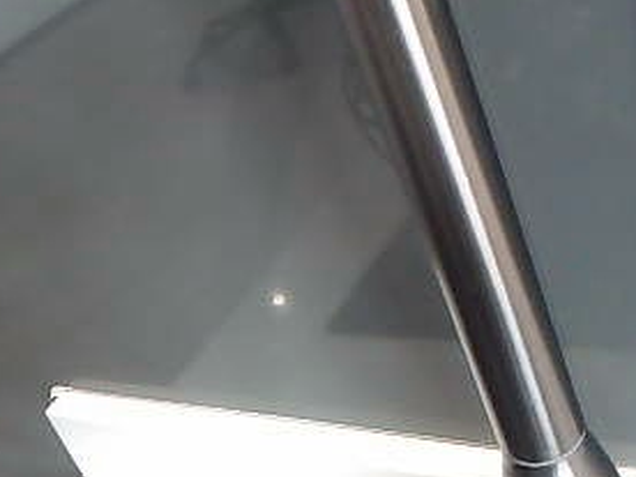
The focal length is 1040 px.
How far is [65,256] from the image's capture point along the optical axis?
1.639ft

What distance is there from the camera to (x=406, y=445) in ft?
1.474

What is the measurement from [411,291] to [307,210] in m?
0.050

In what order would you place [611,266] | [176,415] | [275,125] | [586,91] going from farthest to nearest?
[176,415], [275,125], [611,266], [586,91]

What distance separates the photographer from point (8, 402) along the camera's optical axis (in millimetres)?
615

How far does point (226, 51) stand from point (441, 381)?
0.155 meters

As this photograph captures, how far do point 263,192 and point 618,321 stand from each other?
141mm

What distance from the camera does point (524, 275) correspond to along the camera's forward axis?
0.875 ft

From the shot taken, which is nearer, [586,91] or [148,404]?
[586,91]

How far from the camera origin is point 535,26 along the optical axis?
0.308 m

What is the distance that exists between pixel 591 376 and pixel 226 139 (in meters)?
0.161

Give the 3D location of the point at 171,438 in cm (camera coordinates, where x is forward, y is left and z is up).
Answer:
(52.5, 7.2, -9.9)

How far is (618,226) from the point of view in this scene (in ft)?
1.096

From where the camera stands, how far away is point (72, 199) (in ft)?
1.543

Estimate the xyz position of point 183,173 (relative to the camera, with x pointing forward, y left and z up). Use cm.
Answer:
(42.4, 5.4, 2.6)

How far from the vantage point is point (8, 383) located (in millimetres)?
602

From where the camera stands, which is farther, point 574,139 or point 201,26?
point 201,26

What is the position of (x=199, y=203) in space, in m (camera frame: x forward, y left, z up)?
(0.429, 0.049, 0.014)

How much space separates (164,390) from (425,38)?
33.6 cm

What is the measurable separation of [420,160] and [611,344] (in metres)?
0.151

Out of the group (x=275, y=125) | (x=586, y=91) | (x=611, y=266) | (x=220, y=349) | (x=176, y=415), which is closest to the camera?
(x=586, y=91)

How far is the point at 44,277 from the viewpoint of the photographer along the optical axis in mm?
518

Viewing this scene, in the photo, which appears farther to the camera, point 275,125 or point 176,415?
point 176,415
